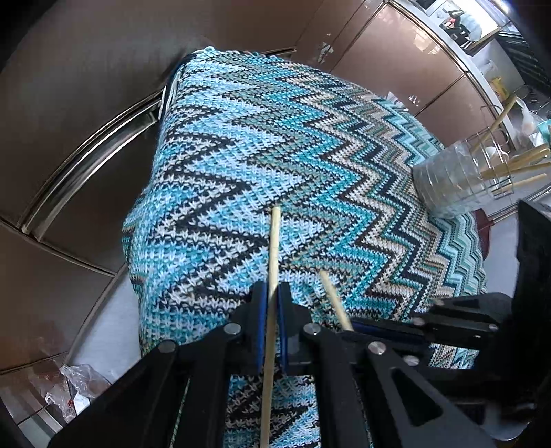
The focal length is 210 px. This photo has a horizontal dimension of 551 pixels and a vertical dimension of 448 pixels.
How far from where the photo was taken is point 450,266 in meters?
0.216

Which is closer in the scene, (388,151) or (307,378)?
(307,378)

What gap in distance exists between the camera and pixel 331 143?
184mm

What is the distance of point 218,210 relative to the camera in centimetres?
12.5

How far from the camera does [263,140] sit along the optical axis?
6.11 inches

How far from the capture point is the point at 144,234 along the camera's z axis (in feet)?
0.377

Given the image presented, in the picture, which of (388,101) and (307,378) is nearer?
(307,378)

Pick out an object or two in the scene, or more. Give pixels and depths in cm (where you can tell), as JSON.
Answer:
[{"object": "crumpled plastic bag", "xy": [68, 386]}, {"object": "zigzag knit cloth", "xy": [275, 155], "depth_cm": 15.5}, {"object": "wooden chopstick", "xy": [274, 248], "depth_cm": 12.8}, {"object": "clear holder", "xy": [450, 179]}, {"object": "metal rail", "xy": [85, 165]}]

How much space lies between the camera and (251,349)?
72 mm

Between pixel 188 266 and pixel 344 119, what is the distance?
0.716 ft

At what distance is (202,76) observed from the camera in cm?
15.7

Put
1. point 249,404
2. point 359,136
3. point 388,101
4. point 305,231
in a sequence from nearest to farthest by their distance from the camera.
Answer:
point 249,404 < point 305,231 < point 359,136 < point 388,101

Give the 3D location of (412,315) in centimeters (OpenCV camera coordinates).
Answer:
(13.5, 8.1, 16.0)

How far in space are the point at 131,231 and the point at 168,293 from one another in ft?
0.216

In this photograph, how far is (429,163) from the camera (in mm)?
201

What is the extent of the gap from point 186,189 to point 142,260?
52mm

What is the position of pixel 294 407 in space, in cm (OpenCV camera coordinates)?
(1.4, 11.4, 10.2)

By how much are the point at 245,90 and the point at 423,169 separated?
0.750 feet
